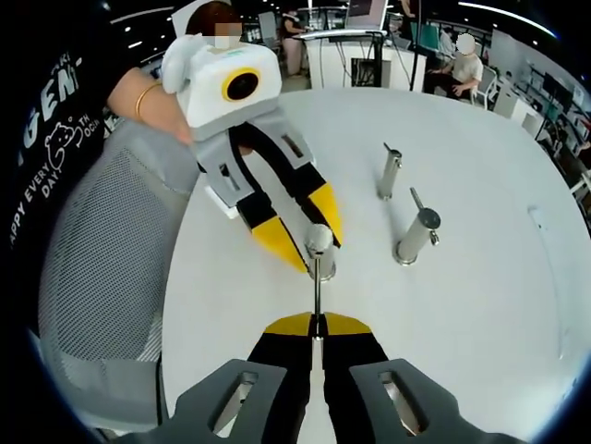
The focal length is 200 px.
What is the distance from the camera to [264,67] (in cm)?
9.3

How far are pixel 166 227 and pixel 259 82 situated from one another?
253 mm

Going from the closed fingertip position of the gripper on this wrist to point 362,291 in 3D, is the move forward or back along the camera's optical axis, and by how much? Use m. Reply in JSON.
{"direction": "forward", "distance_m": 0.040}

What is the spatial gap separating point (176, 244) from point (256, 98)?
0.200 m

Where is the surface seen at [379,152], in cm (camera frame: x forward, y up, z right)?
(26.4, 11.1, 10.7)

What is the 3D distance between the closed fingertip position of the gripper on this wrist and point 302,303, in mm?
41

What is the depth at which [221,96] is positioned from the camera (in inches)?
3.79

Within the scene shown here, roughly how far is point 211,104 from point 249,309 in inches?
6.70

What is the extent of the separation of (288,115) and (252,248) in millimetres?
295

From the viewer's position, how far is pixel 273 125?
148mm

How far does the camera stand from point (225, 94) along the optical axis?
9.6 cm

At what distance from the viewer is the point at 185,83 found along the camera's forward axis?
8.8 cm

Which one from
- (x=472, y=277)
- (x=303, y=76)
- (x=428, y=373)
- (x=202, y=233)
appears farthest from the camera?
(x=303, y=76)

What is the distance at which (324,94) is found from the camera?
1.330ft

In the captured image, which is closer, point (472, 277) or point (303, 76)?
point (472, 277)

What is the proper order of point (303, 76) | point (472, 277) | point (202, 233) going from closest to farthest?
point (472, 277)
point (202, 233)
point (303, 76)

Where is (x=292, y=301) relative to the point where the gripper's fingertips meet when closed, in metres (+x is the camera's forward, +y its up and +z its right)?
(0.042, -0.005, -0.018)

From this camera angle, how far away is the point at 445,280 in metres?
0.157

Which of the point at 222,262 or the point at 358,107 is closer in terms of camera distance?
the point at 222,262

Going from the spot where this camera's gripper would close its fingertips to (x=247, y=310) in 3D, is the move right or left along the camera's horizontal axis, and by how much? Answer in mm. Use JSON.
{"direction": "left", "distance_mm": 60}

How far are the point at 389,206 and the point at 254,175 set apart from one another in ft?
0.599

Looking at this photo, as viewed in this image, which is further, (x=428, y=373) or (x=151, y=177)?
(x=151, y=177)

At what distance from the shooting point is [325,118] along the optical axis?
33.1 centimetres

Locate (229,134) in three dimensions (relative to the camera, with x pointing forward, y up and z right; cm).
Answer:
(13.5, 7.3, -6.2)

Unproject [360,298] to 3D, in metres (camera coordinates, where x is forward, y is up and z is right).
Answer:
(0.162, -0.064, 0.047)

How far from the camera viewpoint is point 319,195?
14.8 cm

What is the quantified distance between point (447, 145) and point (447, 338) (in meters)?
0.315
